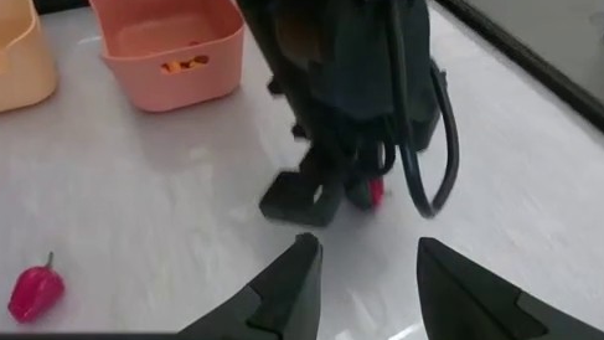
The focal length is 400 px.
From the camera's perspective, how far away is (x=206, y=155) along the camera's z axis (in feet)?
1.343

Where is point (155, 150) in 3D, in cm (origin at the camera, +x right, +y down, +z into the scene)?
(-14.5, -1.9, 41.4)

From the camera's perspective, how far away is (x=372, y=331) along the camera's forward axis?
29.6cm

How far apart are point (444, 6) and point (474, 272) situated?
61.8 centimetres

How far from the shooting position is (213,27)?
53.3cm

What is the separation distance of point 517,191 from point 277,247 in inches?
9.48

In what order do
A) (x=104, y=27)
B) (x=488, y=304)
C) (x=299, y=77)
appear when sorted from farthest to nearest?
(x=104, y=27) > (x=299, y=77) > (x=488, y=304)

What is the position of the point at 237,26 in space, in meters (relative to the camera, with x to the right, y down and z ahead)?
(-0.068, -0.153, 0.440)

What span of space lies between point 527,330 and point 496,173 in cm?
37.7

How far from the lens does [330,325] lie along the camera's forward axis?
299mm

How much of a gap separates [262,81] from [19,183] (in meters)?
0.261

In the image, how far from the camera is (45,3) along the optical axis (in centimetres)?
56.5

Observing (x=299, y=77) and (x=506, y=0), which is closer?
(x=299, y=77)

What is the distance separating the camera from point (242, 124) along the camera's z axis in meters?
0.438

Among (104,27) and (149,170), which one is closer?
(149,170)

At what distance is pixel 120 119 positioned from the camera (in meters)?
0.442

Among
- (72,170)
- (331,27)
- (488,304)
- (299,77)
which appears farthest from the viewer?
(72,170)

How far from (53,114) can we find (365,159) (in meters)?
0.346

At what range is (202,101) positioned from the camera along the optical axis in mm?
450

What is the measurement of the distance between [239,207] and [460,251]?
0.656 ft

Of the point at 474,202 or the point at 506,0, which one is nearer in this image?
the point at 474,202

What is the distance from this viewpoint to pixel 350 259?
335 millimetres

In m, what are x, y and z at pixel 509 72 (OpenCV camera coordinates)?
(0.268, -0.126, 0.502)
